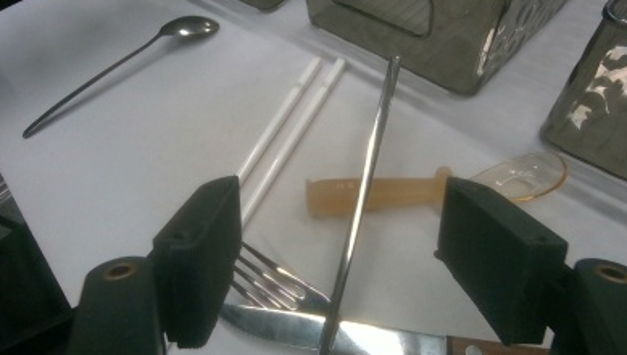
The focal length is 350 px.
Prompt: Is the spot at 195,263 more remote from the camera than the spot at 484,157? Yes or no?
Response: No

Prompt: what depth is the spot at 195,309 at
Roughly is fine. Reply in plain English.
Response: Roughly 3 in from the viewpoint.

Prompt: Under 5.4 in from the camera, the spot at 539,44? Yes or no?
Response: No

